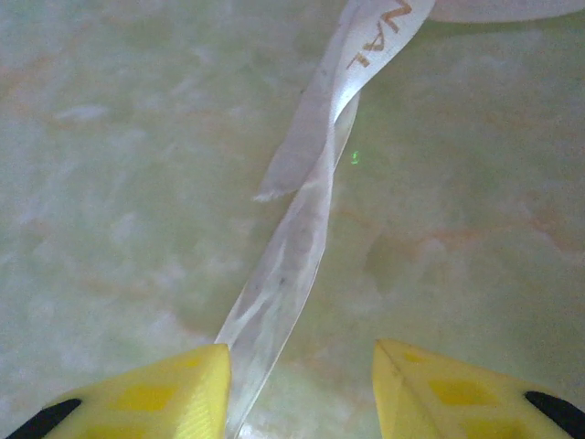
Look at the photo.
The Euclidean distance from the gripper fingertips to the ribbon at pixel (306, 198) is 65 mm.
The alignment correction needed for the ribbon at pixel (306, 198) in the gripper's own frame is 3 mm to the right and 21 mm up.
